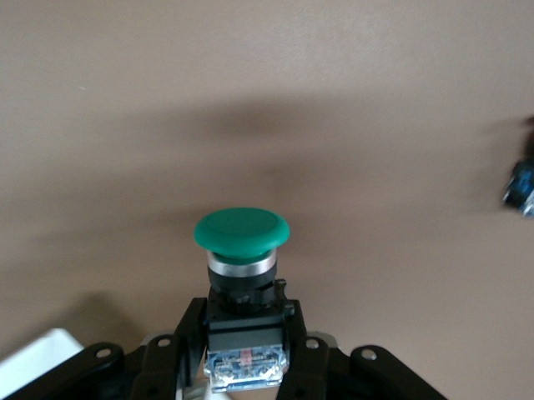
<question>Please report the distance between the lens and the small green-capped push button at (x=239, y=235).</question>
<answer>Roughly 126 millimeters.</answer>
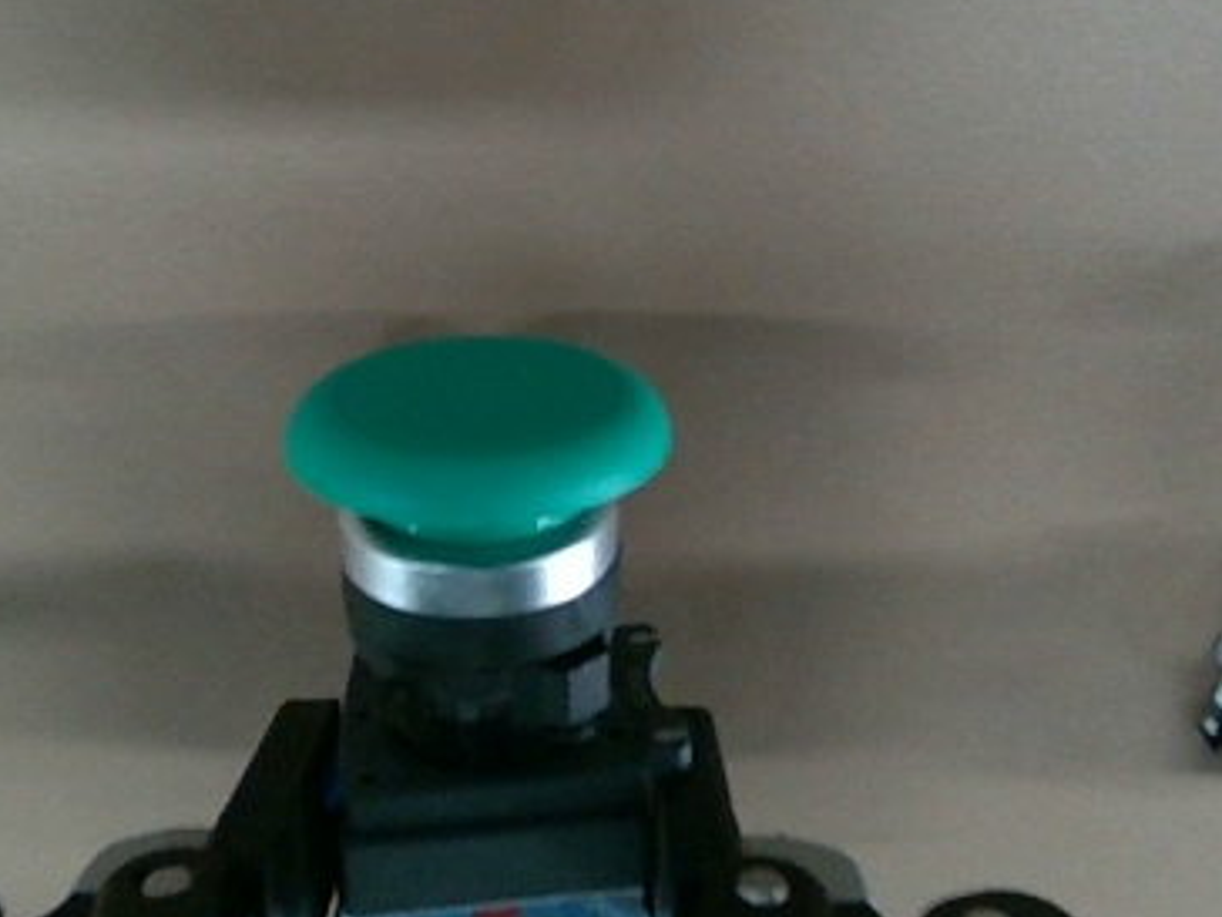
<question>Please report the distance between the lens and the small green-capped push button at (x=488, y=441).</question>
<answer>Roughly 126 millimeters.</answer>
